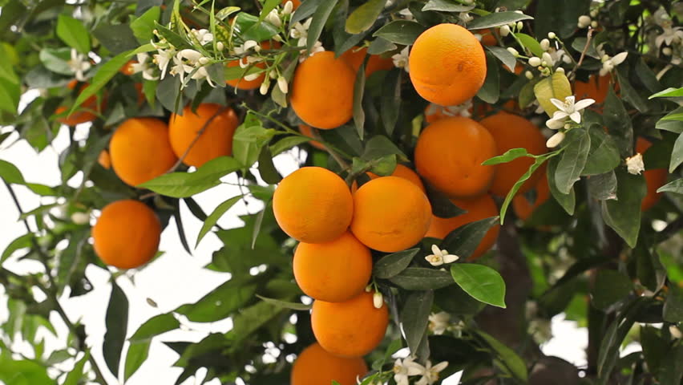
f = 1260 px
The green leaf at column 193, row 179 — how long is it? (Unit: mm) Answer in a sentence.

Measured along its longest side, the green leaf at column 193, row 179 is about 94 millimetres.

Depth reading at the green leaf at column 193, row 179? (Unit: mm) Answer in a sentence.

The range from the camera to the green leaf at column 193, row 179 is 1128 millimetres.

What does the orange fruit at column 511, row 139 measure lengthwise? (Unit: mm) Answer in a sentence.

Along its longest axis, the orange fruit at column 511, row 139 measures 74 millimetres.

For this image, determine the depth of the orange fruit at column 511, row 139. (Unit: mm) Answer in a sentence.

The range from the camera to the orange fruit at column 511, row 139 is 1158 millimetres.

